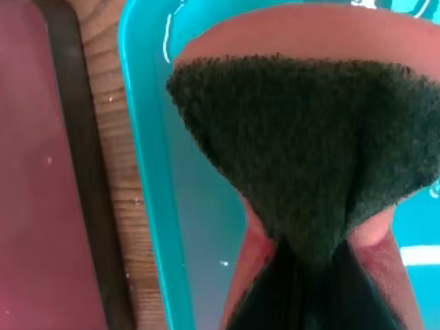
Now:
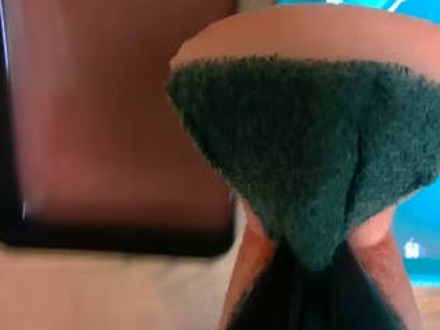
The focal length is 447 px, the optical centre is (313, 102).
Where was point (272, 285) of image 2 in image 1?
on the gripper
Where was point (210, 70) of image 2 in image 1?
on the gripper
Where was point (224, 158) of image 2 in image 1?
on the gripper
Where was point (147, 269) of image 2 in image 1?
out of view
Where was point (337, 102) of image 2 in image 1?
moved
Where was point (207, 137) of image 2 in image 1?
on the gripper
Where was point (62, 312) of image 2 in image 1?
out of view
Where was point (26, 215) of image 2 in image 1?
out of view
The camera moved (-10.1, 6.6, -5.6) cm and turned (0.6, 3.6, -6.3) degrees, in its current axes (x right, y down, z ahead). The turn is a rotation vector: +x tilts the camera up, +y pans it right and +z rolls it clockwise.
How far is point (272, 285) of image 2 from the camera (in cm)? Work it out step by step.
In image 1: it moves with the camera, so can't triangulate
Depth ~ 7.0 cm
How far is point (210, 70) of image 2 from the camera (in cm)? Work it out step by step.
In image 1: it moves with the camera, so can't triangulate
Depth ~ 8.1 cm
